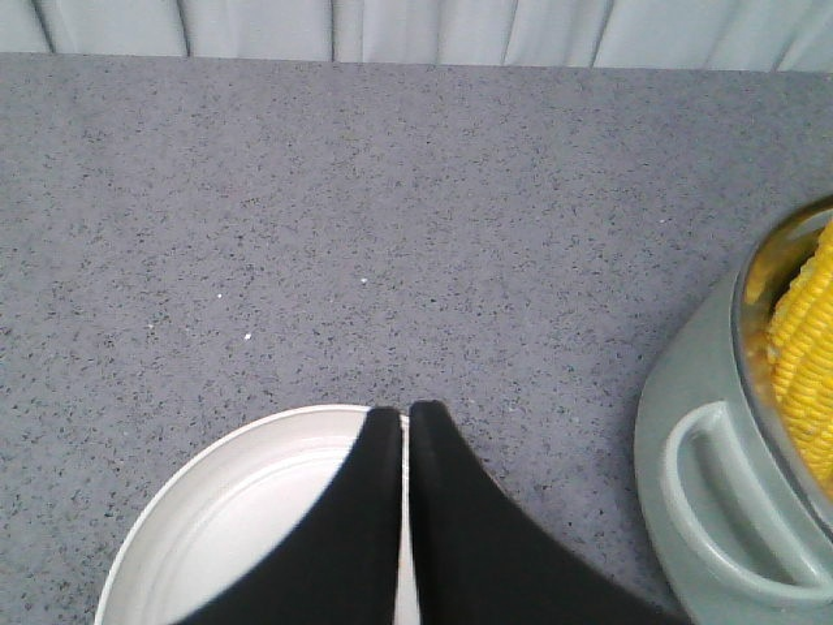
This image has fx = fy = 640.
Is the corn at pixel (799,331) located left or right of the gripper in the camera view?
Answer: right
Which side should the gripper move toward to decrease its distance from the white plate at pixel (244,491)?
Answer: left
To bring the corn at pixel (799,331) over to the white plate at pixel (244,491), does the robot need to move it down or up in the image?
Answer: down
